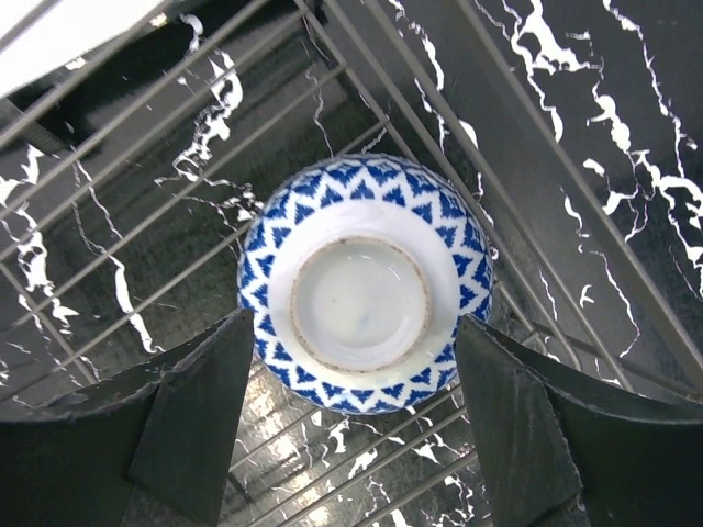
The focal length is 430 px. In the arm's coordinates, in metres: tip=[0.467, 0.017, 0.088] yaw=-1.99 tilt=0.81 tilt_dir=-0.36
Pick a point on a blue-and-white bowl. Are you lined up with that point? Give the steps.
Blue-and-white bowl: pixel (365, 260)
Going straight down, the gripper lands at: (352, 319)
Gap right in the image ~ 0.005 m
Gap up in the image ~ 0.022 m
Image right, in the arm's axes = (cos(yaw), sin(yaw)) = (cos(-1.99), sin(-1.99)) = (-0.407, -0.913)
Image up, in the arm's axes = (-sin(yaw), cos(yaw)) = (0.913, -0.407)
Move = gap right * image right + gap up * image up = 0.005 * (-0.407, -0.913) + 0.022 * (0.913, -0.407) = (0.018, -0.014) m
New position = tip + move = (0.467, 0.017) + (0.018, -0.014) = (0.485, 0.003) m
Distance to move = sqrt(0.018**2 + (-0.014)**2) = 0.023 m
Lined up (within 0.02 m)? 0.023 >= 0.02, so no
